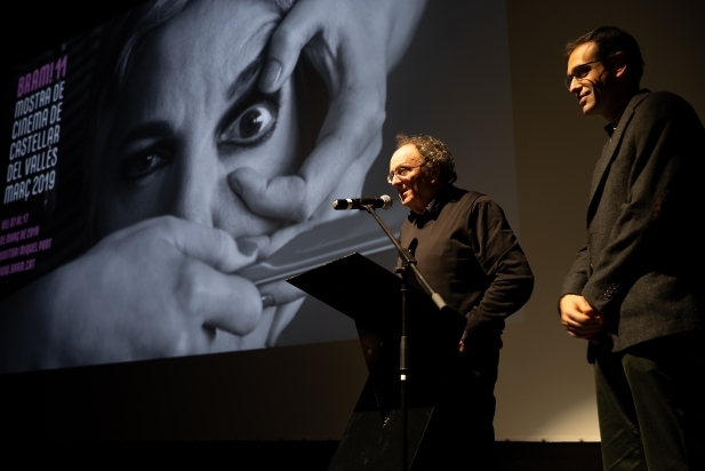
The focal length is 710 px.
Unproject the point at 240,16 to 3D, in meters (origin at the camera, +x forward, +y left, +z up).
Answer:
(4.26, 0.68, 1.32)

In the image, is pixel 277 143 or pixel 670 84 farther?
pixel 277 143

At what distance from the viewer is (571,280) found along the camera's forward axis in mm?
1805

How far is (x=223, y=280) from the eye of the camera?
3963 millimetres

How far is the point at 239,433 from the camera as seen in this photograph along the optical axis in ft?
12.7

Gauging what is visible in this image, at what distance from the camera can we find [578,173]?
3.14m

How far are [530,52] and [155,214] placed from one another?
94.6 inches

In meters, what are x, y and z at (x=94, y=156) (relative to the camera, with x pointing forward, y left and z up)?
(4.85, 1.77, 0.55)

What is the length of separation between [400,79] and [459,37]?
0.36 m

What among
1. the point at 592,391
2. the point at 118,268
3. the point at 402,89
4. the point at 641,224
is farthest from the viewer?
the point at 118,268

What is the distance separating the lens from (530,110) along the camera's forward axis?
3311 mm

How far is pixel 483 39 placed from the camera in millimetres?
3422

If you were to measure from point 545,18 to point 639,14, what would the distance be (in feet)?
1.38

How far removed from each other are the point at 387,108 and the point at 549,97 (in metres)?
0.81

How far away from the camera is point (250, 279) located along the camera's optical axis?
3.88m

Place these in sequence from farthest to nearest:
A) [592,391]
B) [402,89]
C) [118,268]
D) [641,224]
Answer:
[118,268]
[402,89]
[592,391]
[641,224]

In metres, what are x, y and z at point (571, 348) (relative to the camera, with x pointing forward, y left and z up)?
(3.03, -0.94, -0.48)

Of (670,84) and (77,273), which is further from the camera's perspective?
(77,273)

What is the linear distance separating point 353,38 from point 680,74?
5.40ft

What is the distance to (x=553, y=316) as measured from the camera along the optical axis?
122 inches

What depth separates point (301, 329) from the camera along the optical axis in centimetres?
370

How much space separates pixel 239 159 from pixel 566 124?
182cm
